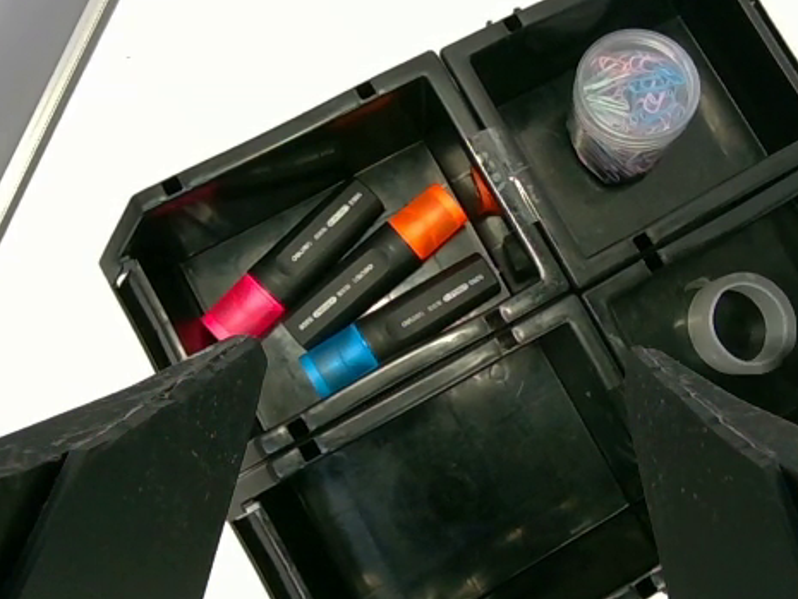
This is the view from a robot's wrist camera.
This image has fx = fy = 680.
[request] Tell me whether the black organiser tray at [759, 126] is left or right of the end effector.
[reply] Easy: right.
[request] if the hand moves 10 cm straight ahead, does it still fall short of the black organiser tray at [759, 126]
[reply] Yep.
